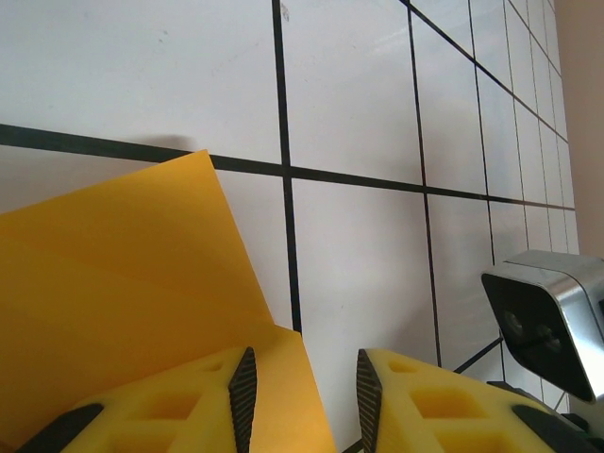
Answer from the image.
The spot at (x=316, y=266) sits 12.9 centimeters from the camera.
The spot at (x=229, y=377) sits 7.5 centimeters from the camera.
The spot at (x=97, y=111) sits 8.2 centimeters from the camera.
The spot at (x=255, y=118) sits 11.4 centimeters from the camera.
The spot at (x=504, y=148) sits 30.6 centimeters from the camera.
